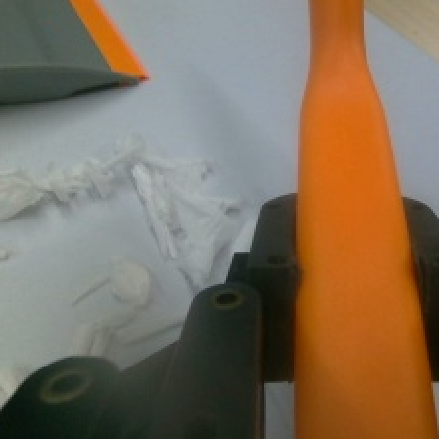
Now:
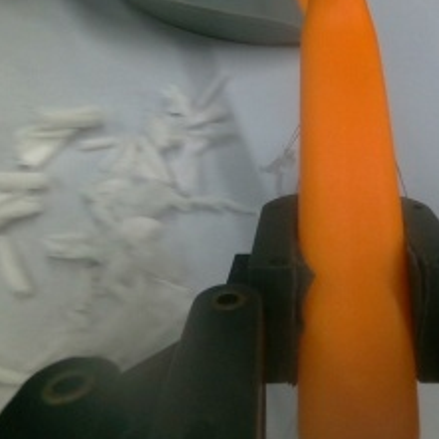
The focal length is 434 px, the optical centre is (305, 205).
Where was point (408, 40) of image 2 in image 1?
[240, 54]
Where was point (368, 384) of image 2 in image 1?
moved
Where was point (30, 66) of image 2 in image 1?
out of view
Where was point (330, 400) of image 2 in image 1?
moved
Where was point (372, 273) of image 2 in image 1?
moved
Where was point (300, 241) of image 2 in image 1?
on the gripper
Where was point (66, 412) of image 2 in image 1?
on the gripper
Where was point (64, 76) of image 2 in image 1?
out of view
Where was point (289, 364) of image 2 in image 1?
on the gripper
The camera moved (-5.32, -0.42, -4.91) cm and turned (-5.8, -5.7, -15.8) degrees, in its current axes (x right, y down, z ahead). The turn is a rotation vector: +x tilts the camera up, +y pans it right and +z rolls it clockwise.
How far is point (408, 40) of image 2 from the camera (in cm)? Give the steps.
Match in image 1: (240, 54)
Lens distortion: small
With the camera's turn undone = (240, 54) rotated by (5.8, 5.7, 15.8) degrees = (333, -2)
Shift in x = 333 - 408 = -75 px
Pixels from centre = 333 - 305 = 28 px
Depth = (focal length * move right - pixels from centre * move ahead) / shift = (434 * (-5.32) - 28 * (-4.91)) / (-75) = (-2308.88 - (-137.48)) / (-75) = -2171.4 / (-75) = 29.0 cm
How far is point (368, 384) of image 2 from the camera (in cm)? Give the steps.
Match in image 1: it moved, so can't triangulate
Estimated depth ≈ 7.3 cm
